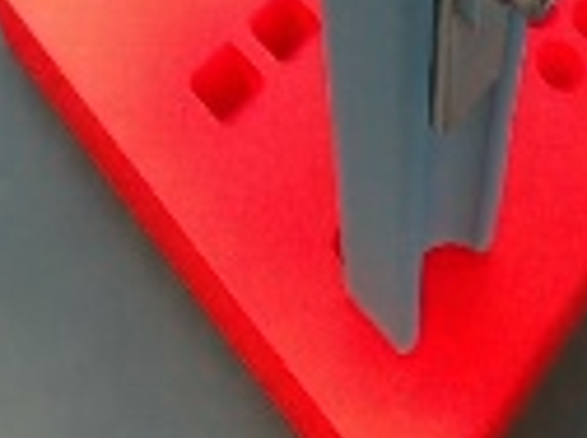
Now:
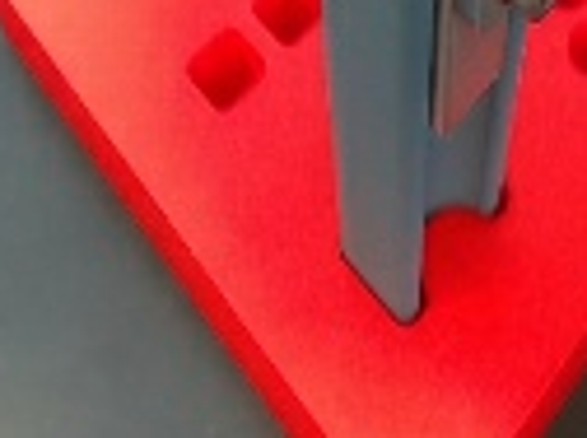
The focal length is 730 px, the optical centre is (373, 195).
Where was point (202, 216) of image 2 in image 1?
[207, 219]
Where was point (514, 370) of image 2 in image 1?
[491, 356]
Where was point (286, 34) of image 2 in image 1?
[282, 52]
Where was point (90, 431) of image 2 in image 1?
[99, 417]
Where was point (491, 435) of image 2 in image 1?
[471, 414]
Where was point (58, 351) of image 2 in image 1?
[66, 344]
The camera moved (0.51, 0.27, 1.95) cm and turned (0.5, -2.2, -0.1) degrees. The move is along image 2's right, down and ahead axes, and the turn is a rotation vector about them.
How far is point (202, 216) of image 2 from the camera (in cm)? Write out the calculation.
Match in image 1: (207, 219)
Lens distortion: small
With the camera's turn undone = (207, 219) rotated by (-0.5, 2.2, 0.1) degrees = (236, 225)
Parallax in x = 236 − 202 = 34 px
Pixels from centre = 236 − 373 = -137 px
Depth = (focal length × move right − pixels from centre × move ahead) ÷ parallax = (730 × 0.51 − (-137) × 1.95) ÷ 34 = (372.3 − (-267.15)) ÷ 34 = 639.45 ÷ 34 = 18.8 cm
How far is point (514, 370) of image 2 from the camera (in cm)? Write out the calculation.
Match in image 1: (491, 356)
Lens distortion: small, but non-square pixels can throw off triangulation
Estimated depth ≈ 16.9 cm
